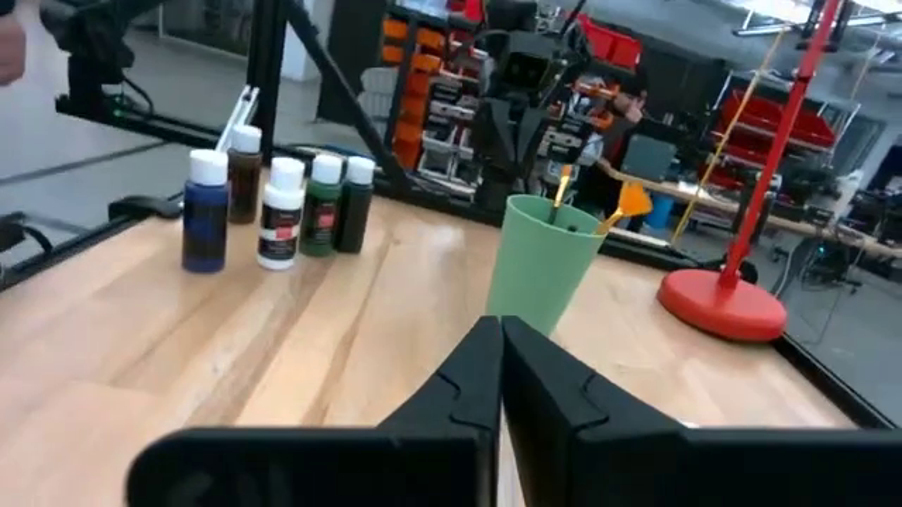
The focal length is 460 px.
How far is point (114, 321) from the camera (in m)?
0.307
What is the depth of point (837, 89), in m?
4.065
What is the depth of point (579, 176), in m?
2.247
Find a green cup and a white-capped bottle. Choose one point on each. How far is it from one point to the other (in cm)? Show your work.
Green cup: at (546, 254), depth: about 35.8 cm
White-capped bottle: at (283, 196), depth: about 39.4 cm
Gap in the image plane: about 22.4 cm
Depth gap = 39.4 - 35.8 = 3.6 cm
Total distance = sqrt(gap in the image plane^2 + depth gap^2) = sqrt(22.4^2 + 3.6^2) = 22.7 cm
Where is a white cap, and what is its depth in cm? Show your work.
Pixel: (207, 175)
Edges: (208, 149), (208, 185)
Apparent span = 185 - 149 = 36 px
Real span: about 2.7 cm
Distance from the camera = focal length * real span / apparent span = 460 * 2.7 / 36 = 34.5 cm
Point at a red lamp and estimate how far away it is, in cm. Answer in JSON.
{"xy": [725, 304], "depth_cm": 55.1}
